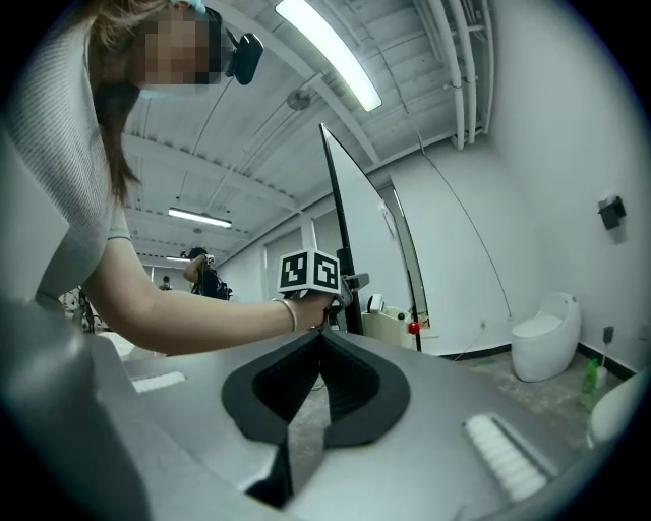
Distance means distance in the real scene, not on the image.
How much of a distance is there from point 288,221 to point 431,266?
2.617 metres

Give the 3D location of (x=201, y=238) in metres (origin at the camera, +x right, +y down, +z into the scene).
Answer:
(-3.160, -0.449, 3.358)

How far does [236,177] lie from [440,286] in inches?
110.58

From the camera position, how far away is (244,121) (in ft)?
3.785

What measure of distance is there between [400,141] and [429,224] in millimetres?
1132

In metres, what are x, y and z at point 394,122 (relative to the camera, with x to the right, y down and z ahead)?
(0.802, -1.534, 1.350)

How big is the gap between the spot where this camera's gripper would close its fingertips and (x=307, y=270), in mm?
103

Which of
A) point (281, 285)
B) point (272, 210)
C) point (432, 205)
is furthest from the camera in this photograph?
point (272, 210)

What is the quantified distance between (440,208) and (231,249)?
4988 millimetres

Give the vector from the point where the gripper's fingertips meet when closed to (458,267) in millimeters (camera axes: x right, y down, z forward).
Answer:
(1379, 61, 1180)

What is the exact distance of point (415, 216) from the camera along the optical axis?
162.1 centimetres

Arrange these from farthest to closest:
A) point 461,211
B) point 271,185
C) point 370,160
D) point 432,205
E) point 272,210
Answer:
point 272,210 → point 271,185 → point 370,160 → point 432,205 → point 461,211

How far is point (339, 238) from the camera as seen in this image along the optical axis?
2.407m

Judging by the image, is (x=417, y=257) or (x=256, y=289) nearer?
(x=417, y=257)

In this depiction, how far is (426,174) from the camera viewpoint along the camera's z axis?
1555 mm

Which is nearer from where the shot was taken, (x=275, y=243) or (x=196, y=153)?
(x=196, y=153)

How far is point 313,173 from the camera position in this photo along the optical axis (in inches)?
82.89

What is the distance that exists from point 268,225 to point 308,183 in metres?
1.401

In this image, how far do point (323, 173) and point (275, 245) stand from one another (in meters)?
1.981

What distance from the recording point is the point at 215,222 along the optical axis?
2247mm

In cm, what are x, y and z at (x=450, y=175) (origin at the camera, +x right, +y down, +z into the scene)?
(146.6, -93.9, 137.9)

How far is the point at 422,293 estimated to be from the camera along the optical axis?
4.966ft

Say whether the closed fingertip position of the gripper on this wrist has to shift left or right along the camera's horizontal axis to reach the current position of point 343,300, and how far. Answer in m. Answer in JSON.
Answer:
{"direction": "right", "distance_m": 0.036}

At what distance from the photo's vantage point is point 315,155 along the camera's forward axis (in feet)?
5.855

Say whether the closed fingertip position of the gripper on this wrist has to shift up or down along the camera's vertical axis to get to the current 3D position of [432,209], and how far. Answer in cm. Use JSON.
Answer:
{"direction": "up", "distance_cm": 58.6}

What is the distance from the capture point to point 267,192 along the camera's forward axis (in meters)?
2.191

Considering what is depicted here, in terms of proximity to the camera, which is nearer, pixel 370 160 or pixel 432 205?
pixel 432 205
